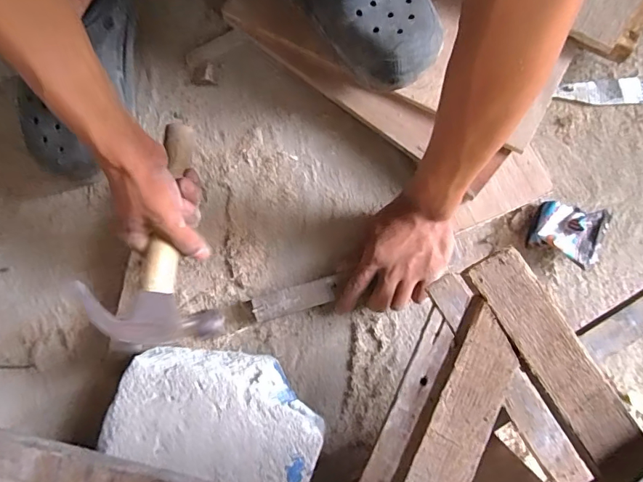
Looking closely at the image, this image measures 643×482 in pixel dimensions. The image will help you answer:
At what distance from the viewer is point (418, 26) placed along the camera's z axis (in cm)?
43.7

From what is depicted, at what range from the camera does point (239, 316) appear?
511 millimetres

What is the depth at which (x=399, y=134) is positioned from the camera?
49.6 centimetres

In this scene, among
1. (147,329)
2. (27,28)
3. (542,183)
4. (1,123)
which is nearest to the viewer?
(27,28)

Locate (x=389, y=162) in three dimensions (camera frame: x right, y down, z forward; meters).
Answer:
(0.082, -0.094, 0.521)

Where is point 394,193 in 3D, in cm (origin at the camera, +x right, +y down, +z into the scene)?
(8.7, -5.6, 51.5)

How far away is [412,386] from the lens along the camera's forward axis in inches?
15.49

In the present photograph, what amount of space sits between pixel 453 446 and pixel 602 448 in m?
0.07

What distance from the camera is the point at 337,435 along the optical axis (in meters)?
0.48

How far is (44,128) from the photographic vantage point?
50.7 centimetres

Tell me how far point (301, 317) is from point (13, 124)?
440 mm

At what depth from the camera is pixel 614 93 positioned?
0.51 meters

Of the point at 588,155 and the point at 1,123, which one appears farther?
the point at 1,123

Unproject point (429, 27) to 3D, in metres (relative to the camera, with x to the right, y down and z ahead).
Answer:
(0.113, -0.221, 0.442)

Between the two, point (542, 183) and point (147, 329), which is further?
point (542, 183)

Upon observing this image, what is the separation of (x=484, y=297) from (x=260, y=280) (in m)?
0.32

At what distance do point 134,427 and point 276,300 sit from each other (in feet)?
0.58

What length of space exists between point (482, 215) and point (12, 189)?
0.56 meters

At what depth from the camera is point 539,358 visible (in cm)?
22.4

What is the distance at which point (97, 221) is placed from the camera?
0.55 m

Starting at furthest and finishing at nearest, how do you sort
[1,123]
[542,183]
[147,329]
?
[1,123] > [542,183] > [147,329]

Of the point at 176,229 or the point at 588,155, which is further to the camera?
the point at 588,155

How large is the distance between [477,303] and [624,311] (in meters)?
0.26
